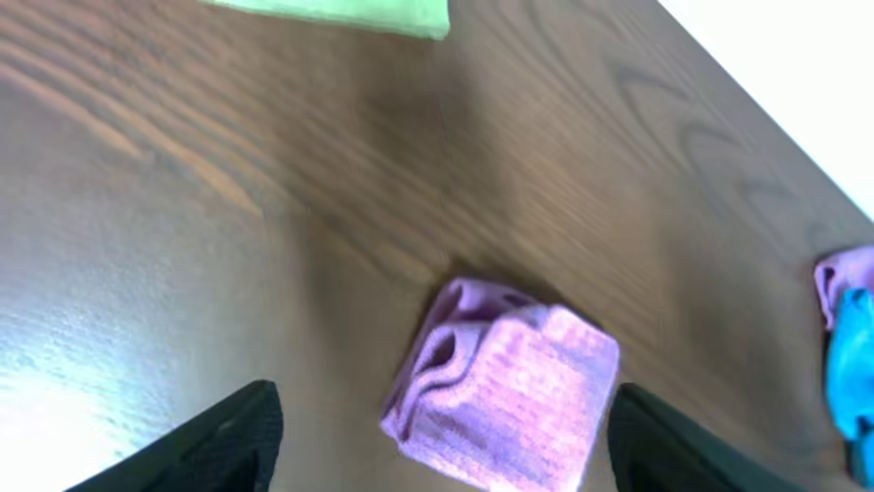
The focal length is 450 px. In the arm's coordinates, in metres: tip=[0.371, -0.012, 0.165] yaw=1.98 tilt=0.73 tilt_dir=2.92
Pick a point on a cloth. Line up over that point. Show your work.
Cloth: pixel (496, 403)
Going straight down, the gripper lands at: (292, 337)
Offset right in the image ~ 0.118 m
Offset up in the image ~ -0.042 m
Image right, in the arm's axes = (cos(yaw), sin(yaw)) = (cos(1.98), sin(1.98)) = (-0.398, 0.917)
Image up, in the arm's axes = (-sin(yaw), cos(yaw)) = (-0.917, -0.398)
Move = offset right * image right + offset up * image up = 0.118 * (-0.398, 0.917) + (-0.042) * (-0.917, -0.398) = (-0.008, 0.125) m
Target = tip + move = (0.371, -0.012) + (-0.008, 0.125) = (0.363, 0.113) m
Distance to move = sqrt((-0.008)**2 + 0.125**2) = 0.125 m
Lined up already (within 0.02 m)? 0.125 >= 0.02, so no
